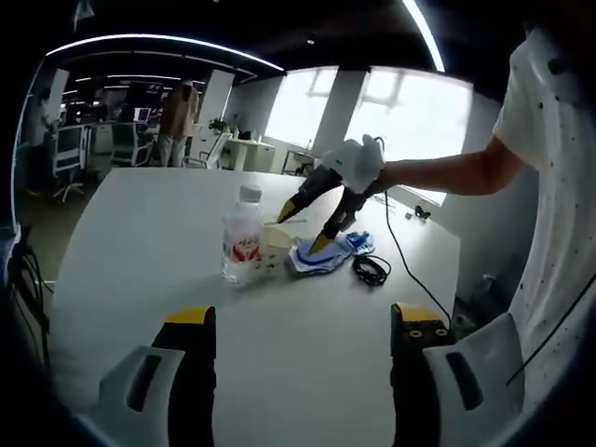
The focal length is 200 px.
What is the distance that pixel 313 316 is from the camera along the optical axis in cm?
30.7

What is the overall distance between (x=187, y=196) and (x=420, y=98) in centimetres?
292.9

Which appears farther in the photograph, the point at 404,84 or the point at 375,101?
the point at 375,101

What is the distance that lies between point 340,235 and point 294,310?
394 mm

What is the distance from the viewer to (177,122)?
1.716 m

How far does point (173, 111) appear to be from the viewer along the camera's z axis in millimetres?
1624

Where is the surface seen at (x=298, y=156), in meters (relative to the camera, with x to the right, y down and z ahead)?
(-0.084, -1.123, 3.259)

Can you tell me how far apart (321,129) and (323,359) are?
3.474m

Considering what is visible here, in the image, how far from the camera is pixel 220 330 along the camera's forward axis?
0.744 feet

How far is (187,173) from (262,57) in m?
4.309

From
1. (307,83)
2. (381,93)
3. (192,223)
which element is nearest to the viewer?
(192,223)

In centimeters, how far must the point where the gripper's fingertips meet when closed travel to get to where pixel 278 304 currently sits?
20.9

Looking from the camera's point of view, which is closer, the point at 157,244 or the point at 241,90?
the point at 157,244

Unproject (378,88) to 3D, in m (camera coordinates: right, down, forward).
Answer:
(1.175, -2.078, 2.383)

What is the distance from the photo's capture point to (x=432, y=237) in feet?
3.447

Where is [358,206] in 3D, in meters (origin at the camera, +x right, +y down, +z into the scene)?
(0.085, -0.025, 0.297)

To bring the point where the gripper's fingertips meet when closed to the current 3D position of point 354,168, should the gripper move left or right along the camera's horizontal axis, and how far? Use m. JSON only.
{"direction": "right", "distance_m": 0.067}

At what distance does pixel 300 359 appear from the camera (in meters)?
0.222

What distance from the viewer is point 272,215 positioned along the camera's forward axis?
0.631 metres

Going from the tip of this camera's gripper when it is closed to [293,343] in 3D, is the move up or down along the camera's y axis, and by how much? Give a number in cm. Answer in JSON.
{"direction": "down", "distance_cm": 12.5}

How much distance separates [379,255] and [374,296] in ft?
0.751

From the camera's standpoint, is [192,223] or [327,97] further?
[327,97]

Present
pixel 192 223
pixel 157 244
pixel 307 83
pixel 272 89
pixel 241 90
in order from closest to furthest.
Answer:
pixel 157 244 < pixel 192 223 < pixel 307 83 < pixel 272 89 < pixel 241 90

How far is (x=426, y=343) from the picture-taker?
6.2 centimetres

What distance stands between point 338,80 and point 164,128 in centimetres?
291.5

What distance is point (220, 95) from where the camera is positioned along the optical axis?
14.557ft

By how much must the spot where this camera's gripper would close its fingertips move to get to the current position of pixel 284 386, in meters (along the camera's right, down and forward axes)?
(-0.021, 0.153, 0.053)
